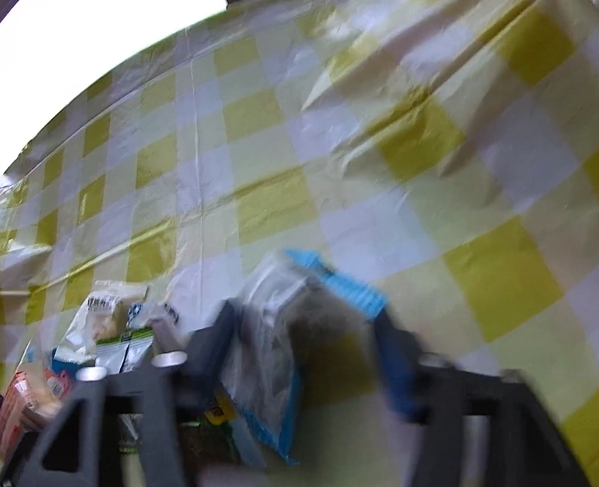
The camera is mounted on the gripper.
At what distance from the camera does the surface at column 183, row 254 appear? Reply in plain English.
It's 7.8 inches away.

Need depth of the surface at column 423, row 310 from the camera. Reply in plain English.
4.9 inches or so.

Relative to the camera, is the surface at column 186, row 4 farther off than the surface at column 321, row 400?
Yes

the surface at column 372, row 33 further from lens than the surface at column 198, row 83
No

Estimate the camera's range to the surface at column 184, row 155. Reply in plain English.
The depth is 9.9 inches.

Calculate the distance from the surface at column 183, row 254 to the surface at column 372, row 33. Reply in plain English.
They're about 9.8 inches apart.

